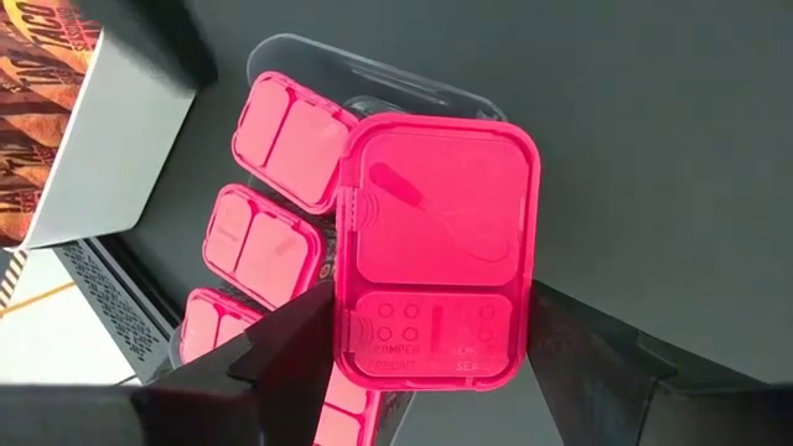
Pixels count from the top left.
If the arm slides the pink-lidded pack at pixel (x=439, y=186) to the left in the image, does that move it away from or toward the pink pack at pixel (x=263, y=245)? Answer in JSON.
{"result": "toward"}
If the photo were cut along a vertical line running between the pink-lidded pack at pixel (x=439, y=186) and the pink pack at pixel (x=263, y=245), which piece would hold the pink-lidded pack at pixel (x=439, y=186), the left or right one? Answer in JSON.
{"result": "right"}
